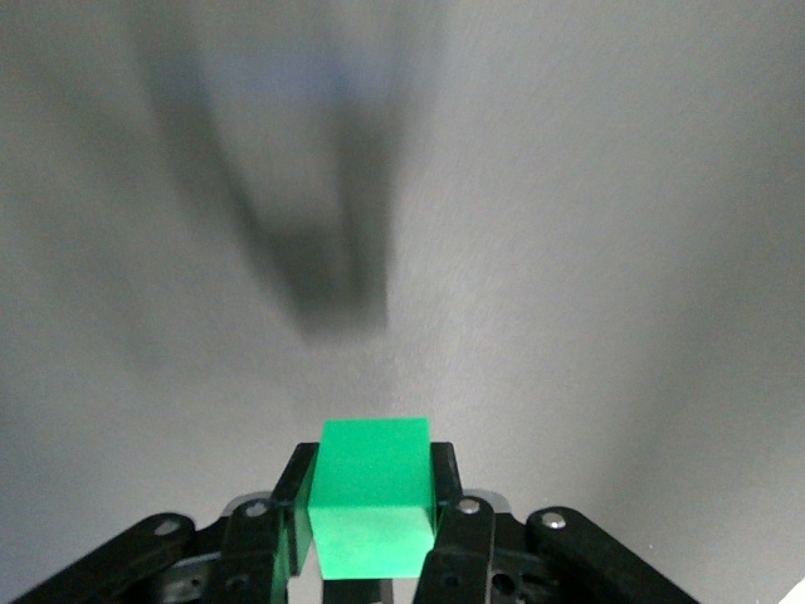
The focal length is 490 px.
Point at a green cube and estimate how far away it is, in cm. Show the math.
Location: (374, 495)
Endpoints: (368, 420), (373, 578)
Size in pixels = √((373 − 368)² + (578 − 420)²) = 158 px
Actual size ≈ 4.6 cm
Distance from the camera = focal length × actual size / size in pixels = 490 × 4.6 / 158 = 14.3 cm
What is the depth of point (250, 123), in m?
0.15
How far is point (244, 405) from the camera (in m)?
0.22
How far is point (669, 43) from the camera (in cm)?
14.7
